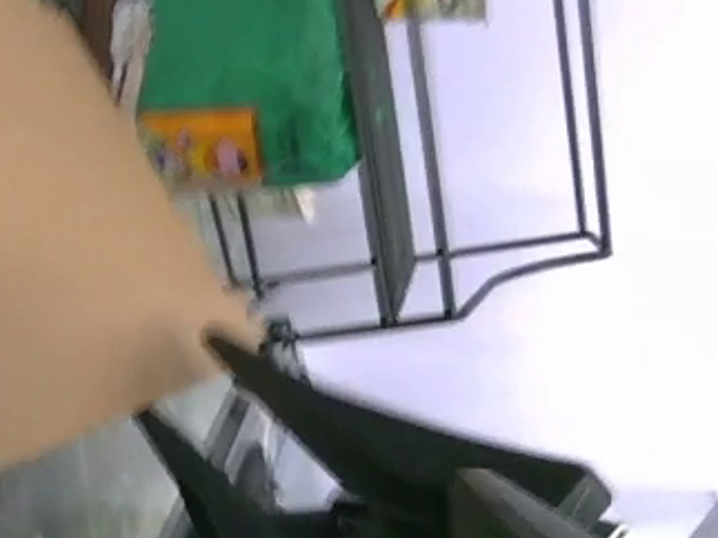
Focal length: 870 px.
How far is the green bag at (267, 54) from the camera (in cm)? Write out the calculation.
Physical size ≈ 8.7 cm
Endpoints: (144, 72), (340, 44)
Size in the image = √((340 − 144)² + (72 − 44)²) = 198 px
Distance from the camera = focal length × physical size ÷ size in the image = 870 × 8.7 ÷ 198 = 38.2 cm
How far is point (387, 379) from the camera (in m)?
0.813
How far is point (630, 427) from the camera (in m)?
0.767
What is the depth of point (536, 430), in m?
0.794
